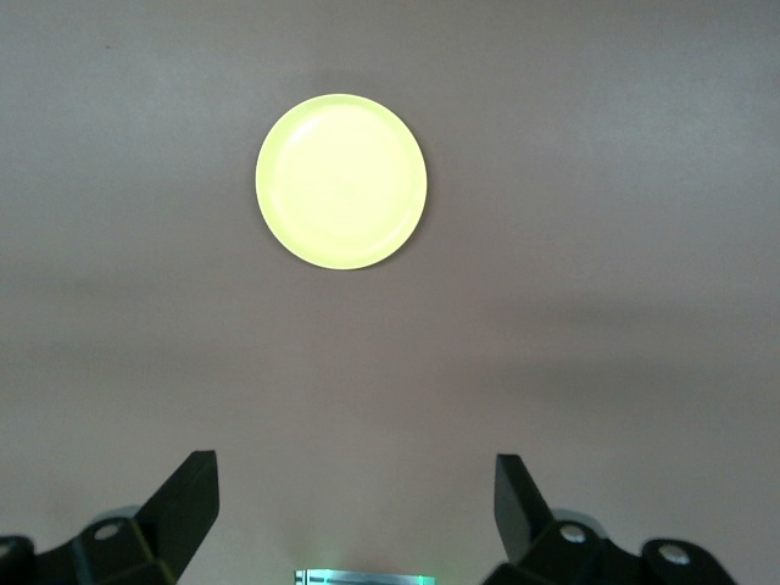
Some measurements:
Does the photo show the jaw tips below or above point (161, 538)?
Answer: Above.
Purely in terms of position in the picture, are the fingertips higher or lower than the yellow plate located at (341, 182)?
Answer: Lower.
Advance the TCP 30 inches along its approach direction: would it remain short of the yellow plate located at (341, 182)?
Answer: No.
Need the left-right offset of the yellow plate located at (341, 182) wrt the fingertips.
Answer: Left 0.042 meters.
